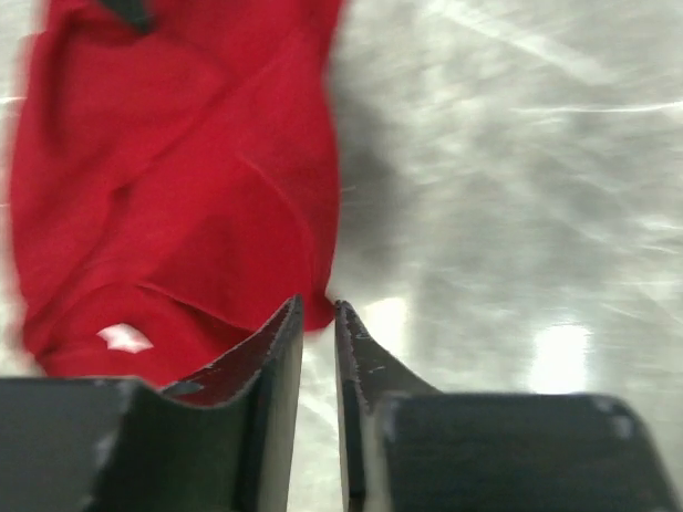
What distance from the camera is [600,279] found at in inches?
10.29

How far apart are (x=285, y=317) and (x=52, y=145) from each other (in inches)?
13.11

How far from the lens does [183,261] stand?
1.080ft

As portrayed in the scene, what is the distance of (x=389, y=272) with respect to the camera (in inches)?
11.59

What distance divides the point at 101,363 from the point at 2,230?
5.67 inches

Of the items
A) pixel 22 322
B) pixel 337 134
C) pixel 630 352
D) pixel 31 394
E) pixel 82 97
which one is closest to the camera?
pixel 31 394

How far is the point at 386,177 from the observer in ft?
0.97

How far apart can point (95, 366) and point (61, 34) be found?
26.0 cm

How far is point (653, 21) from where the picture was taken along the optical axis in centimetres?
25.9

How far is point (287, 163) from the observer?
288 millimetres

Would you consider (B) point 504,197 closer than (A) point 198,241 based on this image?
Yes

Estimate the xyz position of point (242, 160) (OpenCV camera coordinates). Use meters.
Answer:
(-0.072, -0.070, 0.317)

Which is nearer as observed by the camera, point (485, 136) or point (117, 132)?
point (485, 136)

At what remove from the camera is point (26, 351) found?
0.36 metres

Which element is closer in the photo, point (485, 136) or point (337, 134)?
point (485, 136)

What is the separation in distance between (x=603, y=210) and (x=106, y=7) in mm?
322

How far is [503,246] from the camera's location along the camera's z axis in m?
0.28

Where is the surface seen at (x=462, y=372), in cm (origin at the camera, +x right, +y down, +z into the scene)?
(7.8, 7.5, 28.0)

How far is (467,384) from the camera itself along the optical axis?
0.28 metres

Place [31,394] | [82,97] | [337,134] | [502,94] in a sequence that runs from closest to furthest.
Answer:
[31,394], [502,94], [337,134], [82,97]

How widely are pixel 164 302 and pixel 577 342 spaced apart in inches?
11.37

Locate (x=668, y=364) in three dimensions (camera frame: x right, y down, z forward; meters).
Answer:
(0.190, 0.063, 0.251)

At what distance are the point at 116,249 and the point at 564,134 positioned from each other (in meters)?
0.34
